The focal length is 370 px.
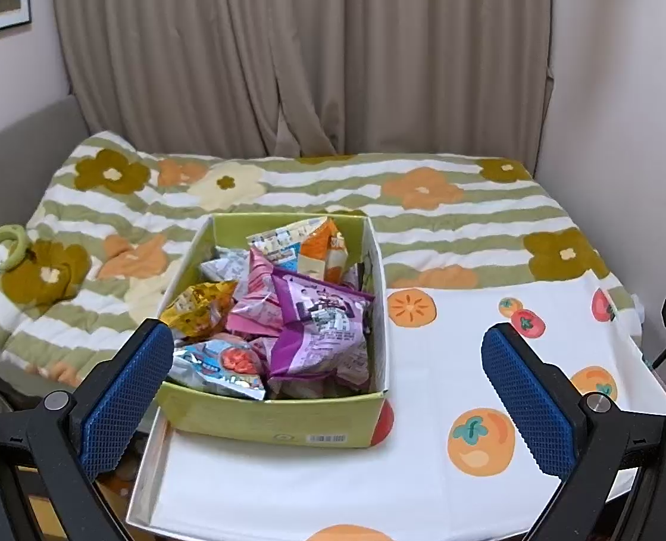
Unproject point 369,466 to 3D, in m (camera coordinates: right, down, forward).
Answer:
(0.041, 0.224, 0.373)

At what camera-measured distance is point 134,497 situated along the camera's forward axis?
29.8 centimetres

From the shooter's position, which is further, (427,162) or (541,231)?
(427,162)

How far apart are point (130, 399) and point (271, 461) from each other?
13.63 inches

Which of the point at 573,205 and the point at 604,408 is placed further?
the point at 573,205

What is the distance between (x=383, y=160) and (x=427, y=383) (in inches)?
41.59

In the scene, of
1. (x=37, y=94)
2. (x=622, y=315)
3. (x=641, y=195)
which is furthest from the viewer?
(x=37, y=94)

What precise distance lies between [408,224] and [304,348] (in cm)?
79.4

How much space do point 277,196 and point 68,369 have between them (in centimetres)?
85.8

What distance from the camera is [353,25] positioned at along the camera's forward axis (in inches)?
47.10

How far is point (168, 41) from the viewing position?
1196mm

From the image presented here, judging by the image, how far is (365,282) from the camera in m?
0.509

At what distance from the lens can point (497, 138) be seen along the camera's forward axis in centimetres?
146.9

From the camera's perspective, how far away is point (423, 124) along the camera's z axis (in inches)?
57.39

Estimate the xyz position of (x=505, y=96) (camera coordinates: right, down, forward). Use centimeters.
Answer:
(75.1, -72.5, 132.9)

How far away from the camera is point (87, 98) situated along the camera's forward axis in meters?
1.247

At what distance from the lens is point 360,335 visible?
1.188ft

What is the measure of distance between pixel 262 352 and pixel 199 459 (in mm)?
156

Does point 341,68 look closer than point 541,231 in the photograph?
No

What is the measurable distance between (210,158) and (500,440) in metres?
1.464

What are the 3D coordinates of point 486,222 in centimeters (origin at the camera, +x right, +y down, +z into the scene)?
(47.5, -13.7, 106.0)

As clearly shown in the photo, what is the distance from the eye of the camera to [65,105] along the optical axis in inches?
46.05

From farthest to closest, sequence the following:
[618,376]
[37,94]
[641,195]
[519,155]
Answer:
[519,155] > [37,94] > [641,195] > [618,376]
